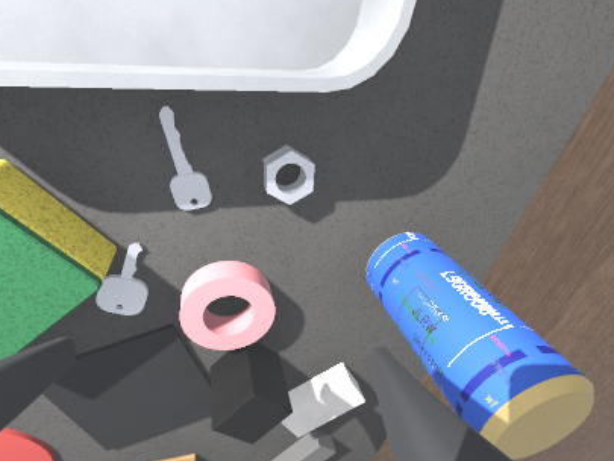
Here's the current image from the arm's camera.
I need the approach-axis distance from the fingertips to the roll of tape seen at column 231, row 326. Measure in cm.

11.5

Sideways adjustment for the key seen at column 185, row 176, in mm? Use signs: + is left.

39

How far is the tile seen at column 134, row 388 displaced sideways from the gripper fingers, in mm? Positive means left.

101

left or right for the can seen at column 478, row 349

right

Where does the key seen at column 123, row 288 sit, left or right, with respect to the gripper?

left

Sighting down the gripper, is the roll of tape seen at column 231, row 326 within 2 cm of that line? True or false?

false

